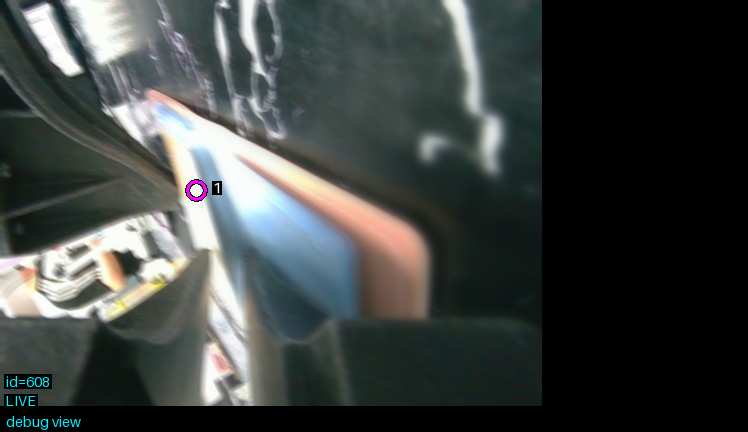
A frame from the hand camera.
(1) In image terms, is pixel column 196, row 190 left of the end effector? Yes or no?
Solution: Yes
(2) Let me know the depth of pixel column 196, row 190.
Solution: 5.9 inches or so.
